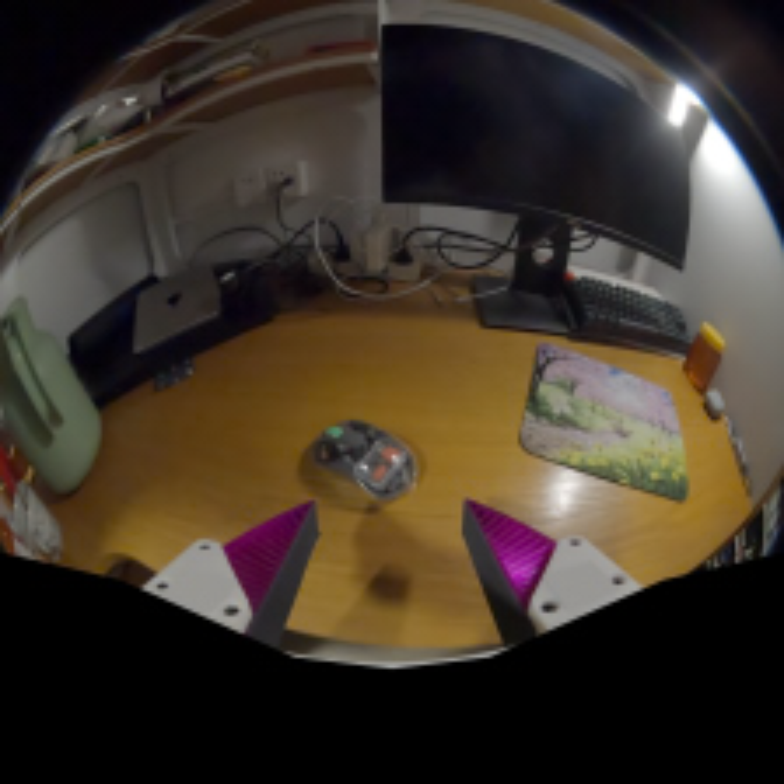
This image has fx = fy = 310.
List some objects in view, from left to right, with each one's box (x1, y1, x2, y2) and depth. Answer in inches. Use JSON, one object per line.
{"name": "silver laptop", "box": [133, 266, 220, 354], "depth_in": 17.5}
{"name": "white wall socket", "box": [234, 168, 266, 206], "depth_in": 19.9}
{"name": "white wall socket", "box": [266, 161, 308, 196], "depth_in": 19.7}
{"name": "transparent computer mouse", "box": [312, 420, 416, 500], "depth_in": 10.1}
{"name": "floral mouse pad", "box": [522, 343, 690, 500], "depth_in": 12.2}
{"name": "black keyboard", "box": [564, 276, 690, 357], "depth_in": 16.2}

